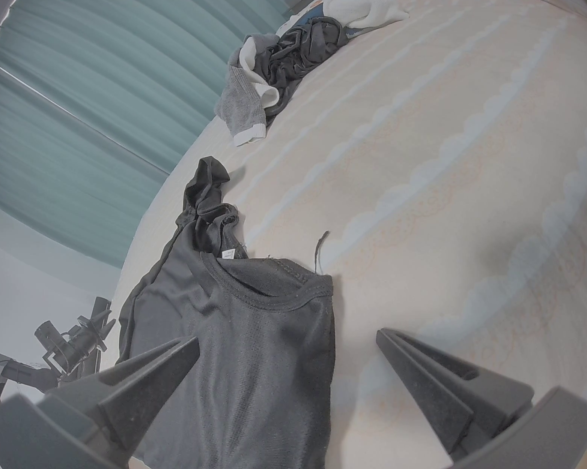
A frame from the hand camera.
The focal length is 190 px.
Need depth of the point at (187, 174) from the camera. -> Its depth is about 62.1 cm.
What is the distance between the camera and the point at (374, 119)? -> Its depth is about 15.8 cm.
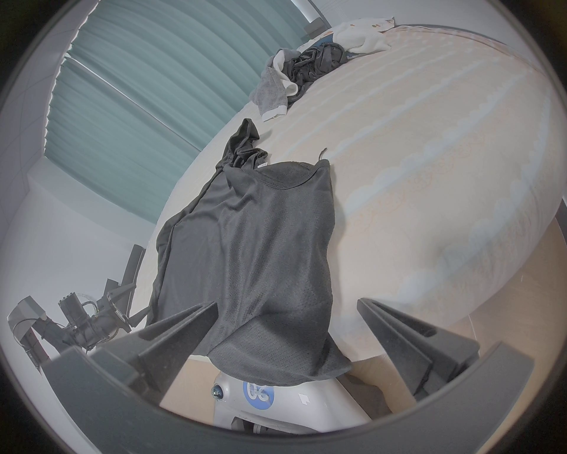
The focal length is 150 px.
Need depth of the point at (231, 219) from the camera. -> Its depth is about 22.8 cm.
What is the distance between the camera and the point at (247, 305)? -> Its depth is about 13.5 cm.
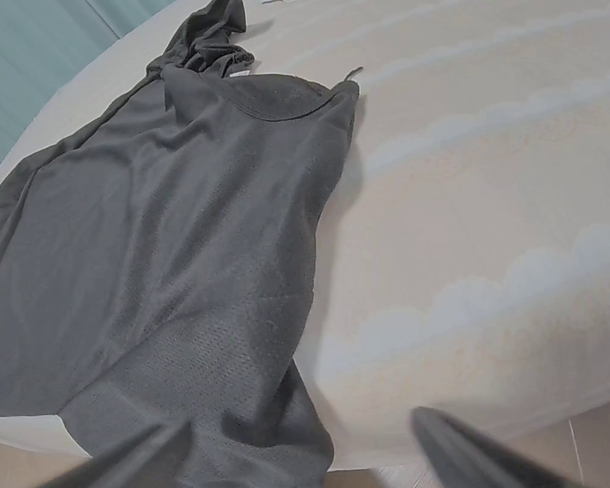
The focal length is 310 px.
Need depth of the point at (416, 413) from the camera. -> Its depth is about 9.7 cm.
What is the distance between the camera and the point at (383, 204)? -> Its depth is about 13.2 cm.
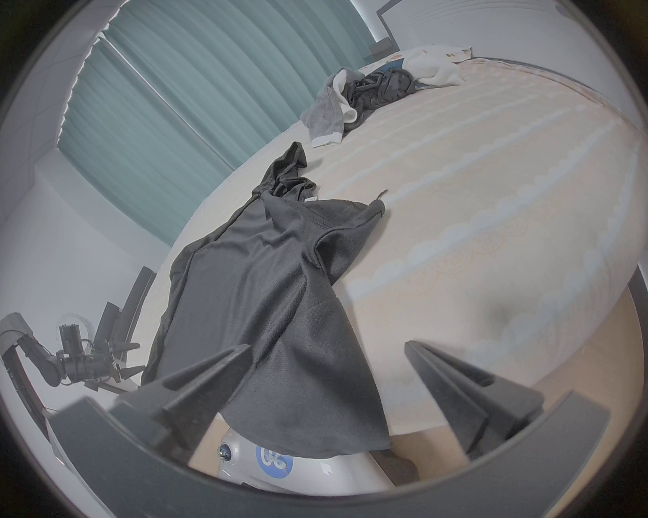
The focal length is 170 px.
Need depth of the point at (425, 237) from the camera. -> Its depth is about 12.4 cm.
What is the distance between the camera and the point at (192, 142)? -> Its depth is about 121.0 cm.
